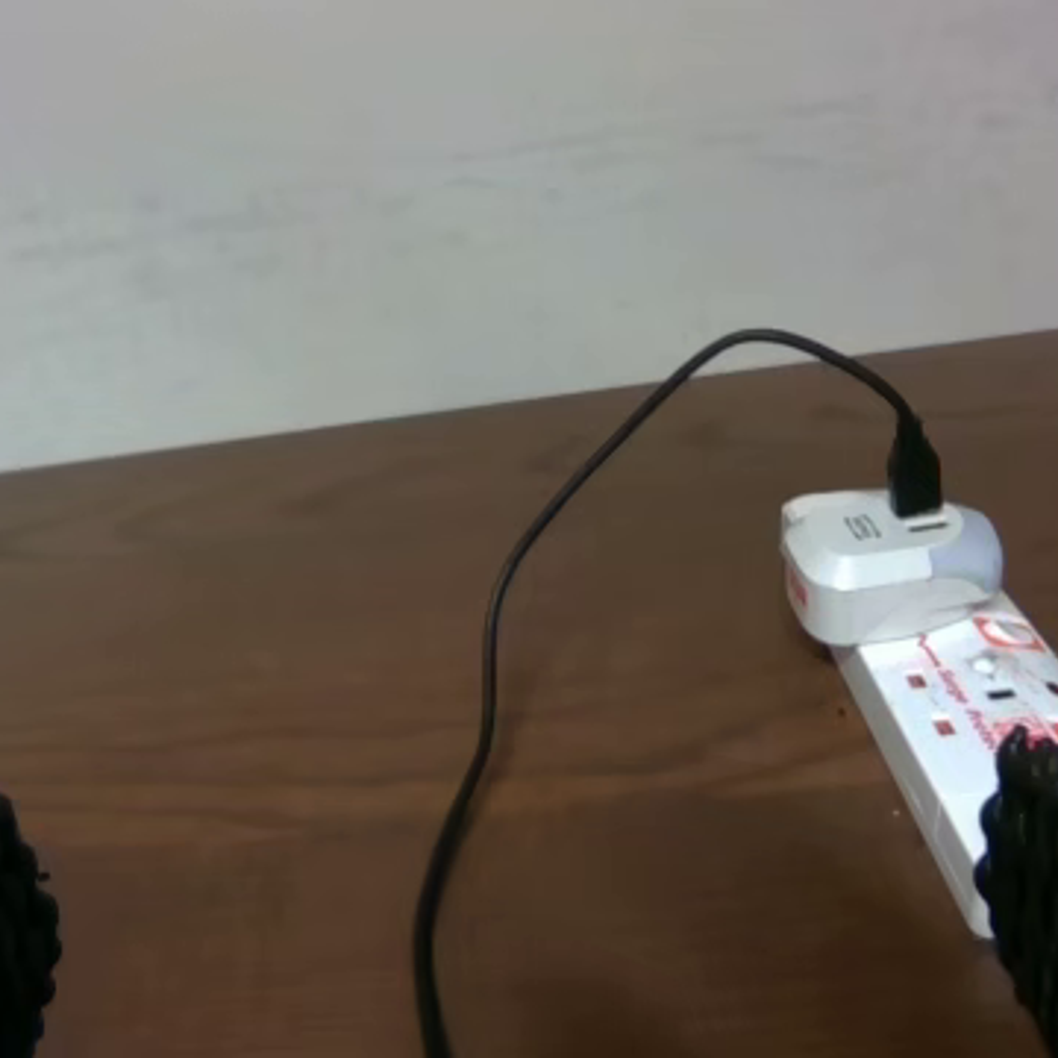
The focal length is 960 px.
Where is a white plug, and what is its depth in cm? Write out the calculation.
Pixel: (891, 574)
Edge pixels: (789, 568), (1000, 568)
Size in the image = 1000 - 789 = 211 px
Physical size ~ 6.9 cm
Distance from the camera = focal length * physical size / size in the image = 960 * 6.9 / 211 = 31.4 cm
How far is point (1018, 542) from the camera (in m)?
0.411
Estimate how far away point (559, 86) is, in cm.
52.5
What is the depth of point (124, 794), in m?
0.364
